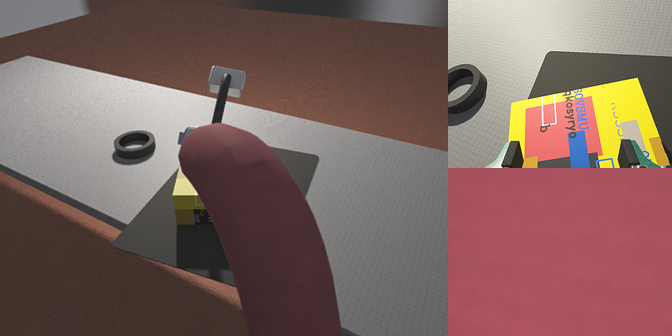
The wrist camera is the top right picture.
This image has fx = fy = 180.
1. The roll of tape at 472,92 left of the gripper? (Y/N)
Y
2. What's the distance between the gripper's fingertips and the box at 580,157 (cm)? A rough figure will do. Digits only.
5
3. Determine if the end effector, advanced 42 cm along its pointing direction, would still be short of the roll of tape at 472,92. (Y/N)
N
